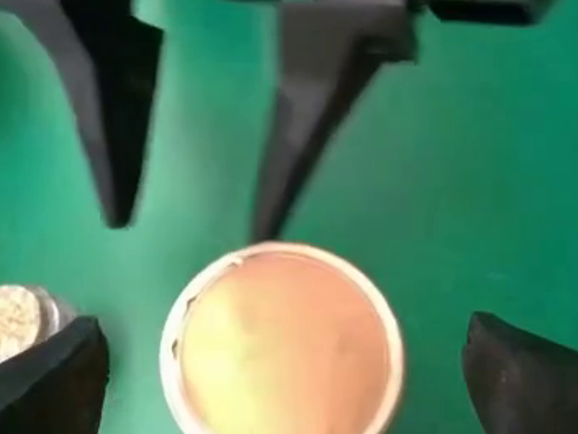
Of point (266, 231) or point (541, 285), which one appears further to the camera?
point (541, 285)

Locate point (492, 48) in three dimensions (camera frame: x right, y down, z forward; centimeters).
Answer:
(10.9, -9.1, 30.6)

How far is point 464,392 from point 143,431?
5.25 inches

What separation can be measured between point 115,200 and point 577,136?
227mm

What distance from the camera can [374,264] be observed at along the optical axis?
0.244 metres

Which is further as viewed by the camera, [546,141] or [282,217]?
[546,141]

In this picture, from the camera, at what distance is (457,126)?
280 millimetres

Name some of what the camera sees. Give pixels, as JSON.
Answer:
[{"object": "lid", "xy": [282, 362]}]

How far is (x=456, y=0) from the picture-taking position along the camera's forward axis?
5.30 inches

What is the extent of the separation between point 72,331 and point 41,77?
271 mm

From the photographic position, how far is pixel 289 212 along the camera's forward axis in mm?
145

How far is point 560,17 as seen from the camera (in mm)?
317

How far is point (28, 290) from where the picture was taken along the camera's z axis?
0.186 m

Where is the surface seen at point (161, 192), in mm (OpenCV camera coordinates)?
(-67, -13, 272)

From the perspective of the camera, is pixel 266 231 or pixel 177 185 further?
pixel 177 185

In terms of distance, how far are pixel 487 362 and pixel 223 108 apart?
0.753ft

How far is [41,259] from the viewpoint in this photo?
25.6 centimetres

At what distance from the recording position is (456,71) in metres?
0.298
